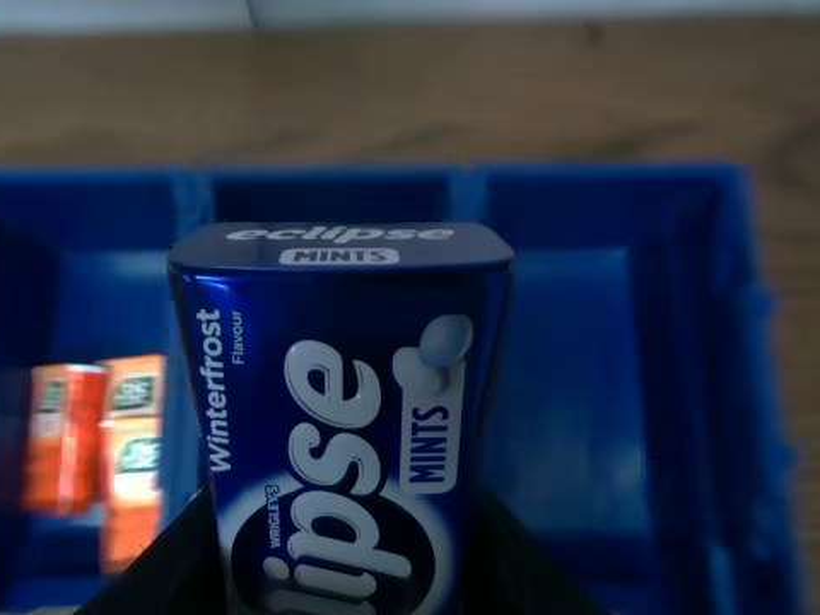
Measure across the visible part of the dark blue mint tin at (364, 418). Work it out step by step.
Physical size ≈ 3.2 cm
Endpoints: (199, 418), (484, 418)
Size in pixels = 484 - 199 = 285 px
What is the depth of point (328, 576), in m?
0.065
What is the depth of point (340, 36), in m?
0.312
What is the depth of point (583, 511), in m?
0.253
